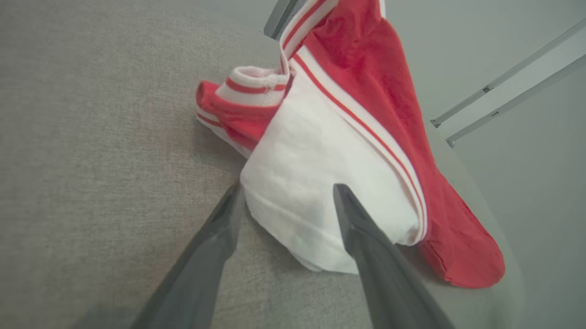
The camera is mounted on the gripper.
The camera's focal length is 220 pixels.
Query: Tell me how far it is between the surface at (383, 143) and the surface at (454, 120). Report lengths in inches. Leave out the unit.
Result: 47.3
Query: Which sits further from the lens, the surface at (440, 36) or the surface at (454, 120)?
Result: surface at (454, 120)
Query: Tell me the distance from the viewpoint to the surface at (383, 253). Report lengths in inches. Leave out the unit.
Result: 2.7
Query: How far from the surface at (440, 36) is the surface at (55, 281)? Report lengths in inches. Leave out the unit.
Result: 37.8
